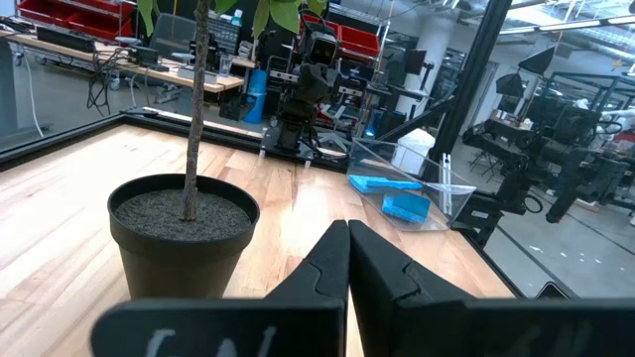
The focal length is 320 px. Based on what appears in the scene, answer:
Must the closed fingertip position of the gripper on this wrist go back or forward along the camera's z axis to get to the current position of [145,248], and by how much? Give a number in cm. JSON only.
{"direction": "forward", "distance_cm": 11.6}

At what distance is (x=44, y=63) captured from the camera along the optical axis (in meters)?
3.25

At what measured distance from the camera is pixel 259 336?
0.04 meters

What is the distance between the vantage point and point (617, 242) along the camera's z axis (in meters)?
3.41

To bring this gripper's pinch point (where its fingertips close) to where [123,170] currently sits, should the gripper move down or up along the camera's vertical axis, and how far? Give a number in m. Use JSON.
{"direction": "up", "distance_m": 0.038}

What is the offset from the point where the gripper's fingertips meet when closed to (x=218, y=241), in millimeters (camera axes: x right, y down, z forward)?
(-85, 25, 128)

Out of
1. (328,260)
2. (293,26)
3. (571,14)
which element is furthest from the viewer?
(571,14)

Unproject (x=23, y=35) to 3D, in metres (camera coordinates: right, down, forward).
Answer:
(-1.658, -0.820, 1.782)

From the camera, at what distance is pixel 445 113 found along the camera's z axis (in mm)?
743

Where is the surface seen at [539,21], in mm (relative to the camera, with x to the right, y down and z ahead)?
(3242, -2374, 4695)

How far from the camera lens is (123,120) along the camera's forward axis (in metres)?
0.70

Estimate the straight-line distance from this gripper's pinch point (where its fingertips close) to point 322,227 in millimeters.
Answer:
400

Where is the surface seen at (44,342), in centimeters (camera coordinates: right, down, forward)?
(-20.3, 11.8, 23.4)

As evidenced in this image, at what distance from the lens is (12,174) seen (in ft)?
1.38

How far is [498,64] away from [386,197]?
5580 millimetres

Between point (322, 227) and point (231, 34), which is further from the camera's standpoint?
point (231, 34)

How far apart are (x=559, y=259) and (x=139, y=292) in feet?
11.04

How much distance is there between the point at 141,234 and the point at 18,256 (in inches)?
7.12

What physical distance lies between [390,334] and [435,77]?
4859mm

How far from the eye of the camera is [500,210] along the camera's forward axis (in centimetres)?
83.8

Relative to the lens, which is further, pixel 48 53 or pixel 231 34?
pixel 231 34

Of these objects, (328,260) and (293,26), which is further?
(293,26)

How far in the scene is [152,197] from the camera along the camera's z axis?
0.29 m

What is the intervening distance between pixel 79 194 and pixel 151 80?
2107 mm

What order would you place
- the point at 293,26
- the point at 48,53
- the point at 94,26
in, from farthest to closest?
the point at 94,26, the point at 48,53, the point at 293,26

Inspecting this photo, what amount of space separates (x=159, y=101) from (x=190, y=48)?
2.459 ft

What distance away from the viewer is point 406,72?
3772 millimetres
